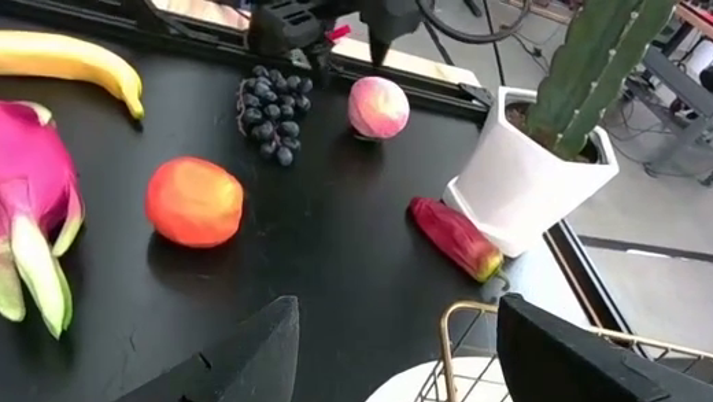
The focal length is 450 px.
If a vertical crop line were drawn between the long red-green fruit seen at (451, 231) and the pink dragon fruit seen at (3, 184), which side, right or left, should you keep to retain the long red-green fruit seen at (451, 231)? right
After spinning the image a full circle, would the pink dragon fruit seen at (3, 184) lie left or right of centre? left
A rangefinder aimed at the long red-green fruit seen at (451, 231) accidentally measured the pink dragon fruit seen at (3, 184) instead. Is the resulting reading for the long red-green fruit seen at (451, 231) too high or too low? too low
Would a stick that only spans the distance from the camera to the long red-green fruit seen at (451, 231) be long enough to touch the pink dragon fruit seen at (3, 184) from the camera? yes
